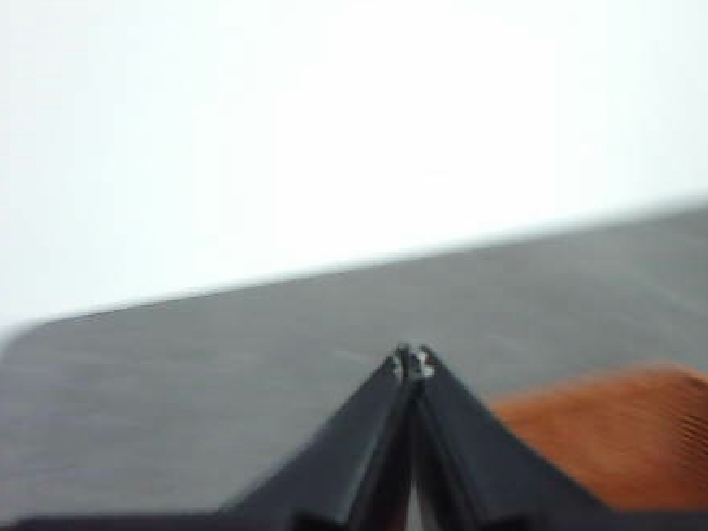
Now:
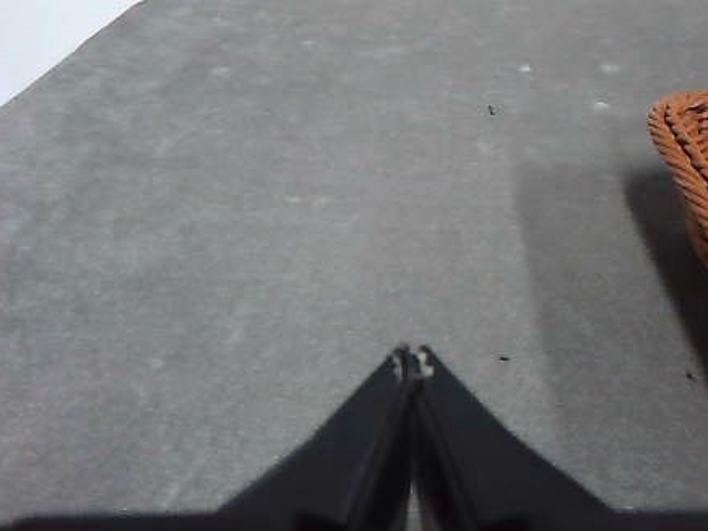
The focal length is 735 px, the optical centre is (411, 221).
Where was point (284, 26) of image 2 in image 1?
[125, 343]
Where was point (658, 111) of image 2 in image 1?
hidden
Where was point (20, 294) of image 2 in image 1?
out of view
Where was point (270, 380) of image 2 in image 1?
out of view
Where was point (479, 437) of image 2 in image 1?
on the gripper
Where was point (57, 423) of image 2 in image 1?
out of view
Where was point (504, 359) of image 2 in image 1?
out of view
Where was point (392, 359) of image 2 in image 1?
on the gripper
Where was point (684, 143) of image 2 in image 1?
hidden
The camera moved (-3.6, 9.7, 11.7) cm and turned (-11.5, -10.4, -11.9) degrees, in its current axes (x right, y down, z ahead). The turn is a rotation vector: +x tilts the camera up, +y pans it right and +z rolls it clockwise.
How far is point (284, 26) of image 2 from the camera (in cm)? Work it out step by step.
Same point in image 1: (125, 343)
Lens distortion: small
Corrected for the turn = (125, 343) rotated by (11.5, 10.4, 11.9) degrees = (268, 148)
Parallax in y = 148 - 26 = 122 px
Pixels from centre = 148 - 221 = -73 px
Depth = (focal length · move down - pixels from centre · move ahead) / parallax = (735 · 9.7 - (-73) · 11.7) / 122 = (7129.5 - (-854.1)) / 122 = 7983.6 / 122 = 65.4 cm
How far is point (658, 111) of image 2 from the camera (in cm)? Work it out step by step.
Same point in image 1: hidden, so can't triangulate
Depth by eye ≈ 35.3 cm
